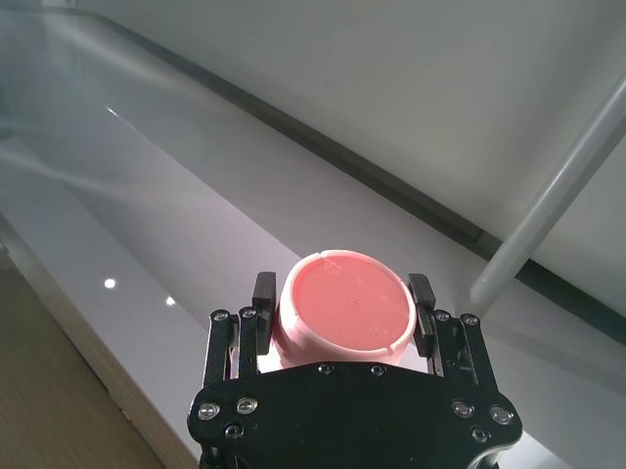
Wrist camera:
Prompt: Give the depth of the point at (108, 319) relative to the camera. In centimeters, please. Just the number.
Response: 118.8

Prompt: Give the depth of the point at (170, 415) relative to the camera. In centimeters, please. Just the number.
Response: 100.7

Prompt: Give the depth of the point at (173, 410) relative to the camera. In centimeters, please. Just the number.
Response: 102.0

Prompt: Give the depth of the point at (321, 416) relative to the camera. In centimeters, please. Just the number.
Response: 10.2

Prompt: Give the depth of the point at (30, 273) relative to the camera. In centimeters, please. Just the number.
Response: 133.7

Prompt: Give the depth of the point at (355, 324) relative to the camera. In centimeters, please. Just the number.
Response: 14.3

